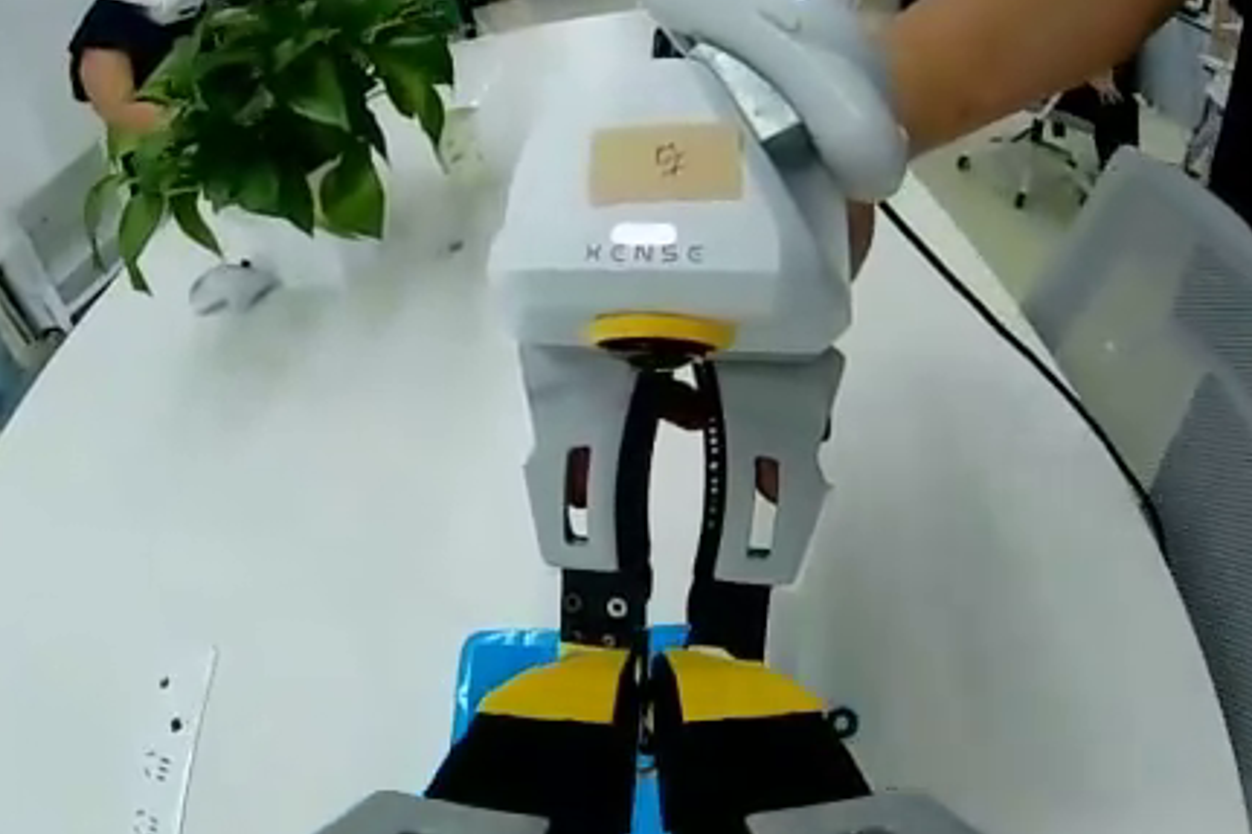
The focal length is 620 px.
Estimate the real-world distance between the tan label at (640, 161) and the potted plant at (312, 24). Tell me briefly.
~19.7 inches
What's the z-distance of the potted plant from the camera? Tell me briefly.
Around 16.1 inches.
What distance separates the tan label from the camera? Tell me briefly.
Roughly 3.8 inches.
